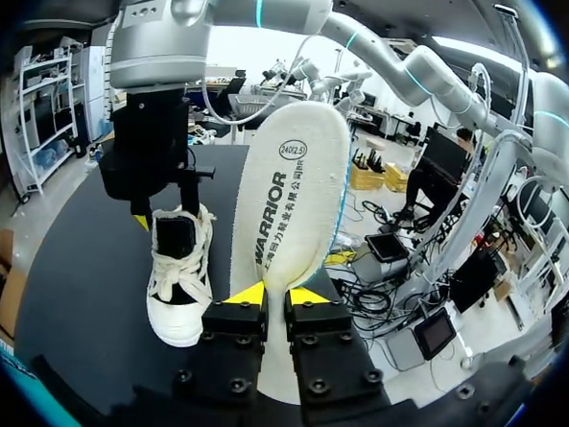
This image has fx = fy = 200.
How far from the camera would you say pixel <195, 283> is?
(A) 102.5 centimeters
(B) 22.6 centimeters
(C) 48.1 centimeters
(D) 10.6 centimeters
B
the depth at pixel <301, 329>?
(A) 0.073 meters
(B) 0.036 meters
A
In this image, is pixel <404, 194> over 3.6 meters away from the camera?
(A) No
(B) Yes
A
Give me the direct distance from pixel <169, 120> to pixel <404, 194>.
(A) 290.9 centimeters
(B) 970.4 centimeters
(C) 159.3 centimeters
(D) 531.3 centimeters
A
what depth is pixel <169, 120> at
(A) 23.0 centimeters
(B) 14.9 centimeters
B
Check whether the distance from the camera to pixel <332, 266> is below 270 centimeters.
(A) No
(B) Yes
B
